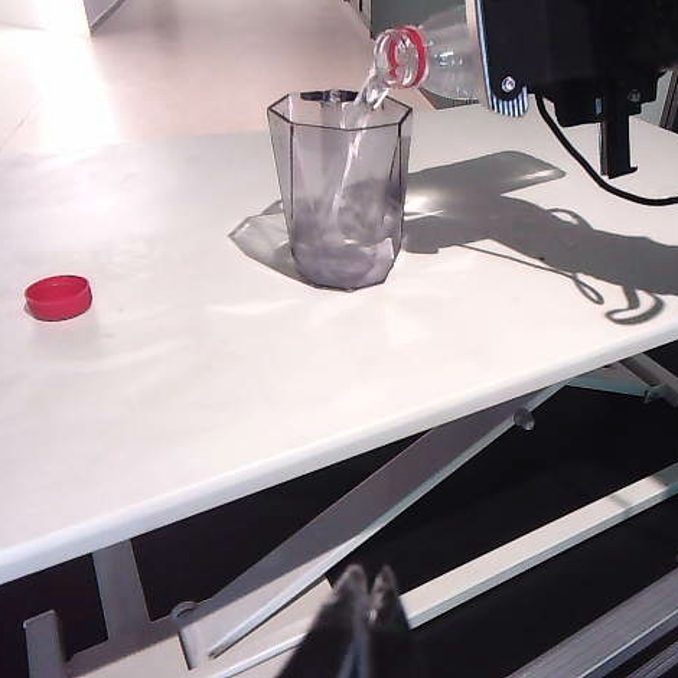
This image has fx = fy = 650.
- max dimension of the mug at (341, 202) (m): 0.12
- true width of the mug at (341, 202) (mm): 72
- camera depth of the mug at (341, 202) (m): 0.37
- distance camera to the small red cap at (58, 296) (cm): 36
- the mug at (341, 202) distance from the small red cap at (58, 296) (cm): 16
